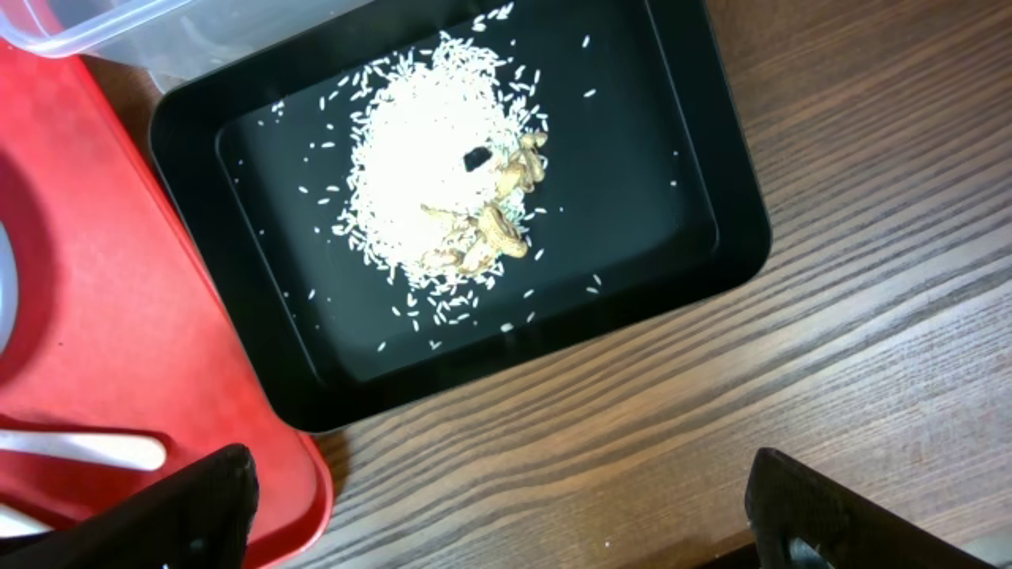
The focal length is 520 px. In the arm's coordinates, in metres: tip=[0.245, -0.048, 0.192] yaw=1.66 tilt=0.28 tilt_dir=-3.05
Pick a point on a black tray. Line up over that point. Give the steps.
Black tray: at (669, 237)
Spot straight below the gripper: (503, 294)
Gap right in the image ~ 0.092 m
Gap up in the image ~ 0.033 m
Image right, in the arm's axes = (cos(yaw), sin(yaw)) = (cos(1.66), sin(1.66)) = (-0.089, 0.996)
Image up, in the arm's axes = (-sin(yaw), cos(yaw)) = (-0.996, -0.089)
Move = gap right * image right + gap up * image up = 0.092 * (-0.089, 0.996) + 0.033 * (-0.996, -0.089) = (-0.041, 0.089) m
Target = tip + move = (0.245, -0.048) + (-0.041, 0.089) = (0.204, 0.041) m
Distance to move = sqrt((-0.041)**2 + 0.089**2) = 0.098 m
Already lined up (within 0.02 m)? 0.098 >= 0.02, so no
